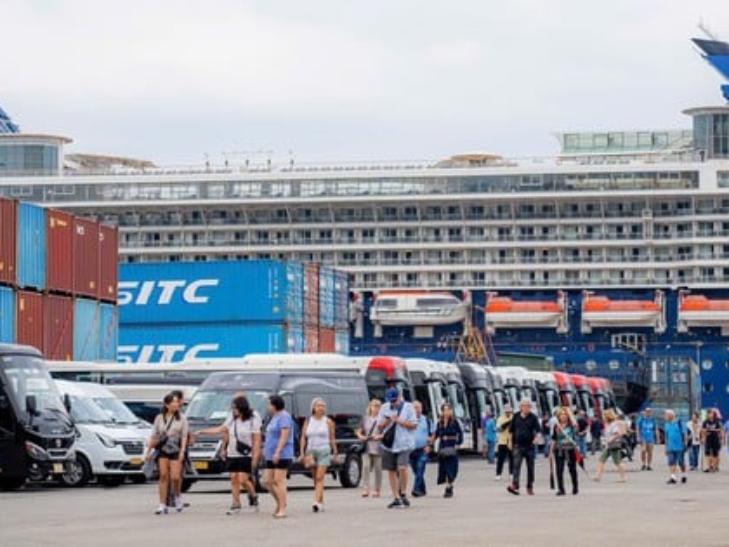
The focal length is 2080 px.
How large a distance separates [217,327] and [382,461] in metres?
41.3

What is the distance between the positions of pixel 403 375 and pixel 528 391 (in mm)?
13820

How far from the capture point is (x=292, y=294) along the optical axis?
6712 cm

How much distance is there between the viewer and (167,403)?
22.7 meters

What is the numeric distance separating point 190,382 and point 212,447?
13.8 metres

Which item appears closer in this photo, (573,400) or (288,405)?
(288,405)

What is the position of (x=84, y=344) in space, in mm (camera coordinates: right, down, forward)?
(-7157, 1817, 53141)

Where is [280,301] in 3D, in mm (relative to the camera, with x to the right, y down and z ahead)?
(-2664, 879, 65748)

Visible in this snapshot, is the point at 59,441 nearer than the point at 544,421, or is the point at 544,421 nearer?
the point at 59,441

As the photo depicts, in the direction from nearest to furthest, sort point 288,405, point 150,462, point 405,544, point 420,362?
point 405,544, point 150,462, point 288,405, point 420,362

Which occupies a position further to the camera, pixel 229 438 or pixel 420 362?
pixel 420 362

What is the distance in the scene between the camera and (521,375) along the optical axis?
5715 cm

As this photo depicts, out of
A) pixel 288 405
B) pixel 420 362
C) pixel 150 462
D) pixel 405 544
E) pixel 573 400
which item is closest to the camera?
pixel 405 544

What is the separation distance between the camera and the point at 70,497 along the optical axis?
27717 millimetres

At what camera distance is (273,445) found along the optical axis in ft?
73.0

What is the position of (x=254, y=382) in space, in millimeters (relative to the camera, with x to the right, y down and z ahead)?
(-1594, 1581, 30050)

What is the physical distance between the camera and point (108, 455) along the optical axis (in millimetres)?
31780

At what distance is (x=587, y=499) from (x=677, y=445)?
8.08 metres

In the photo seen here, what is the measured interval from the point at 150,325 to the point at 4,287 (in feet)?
63.2

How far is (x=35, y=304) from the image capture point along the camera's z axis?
162 ft

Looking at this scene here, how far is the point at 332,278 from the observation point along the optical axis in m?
73.7

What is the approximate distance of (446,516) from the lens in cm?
2241

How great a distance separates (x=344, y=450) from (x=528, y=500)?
4.99 meters
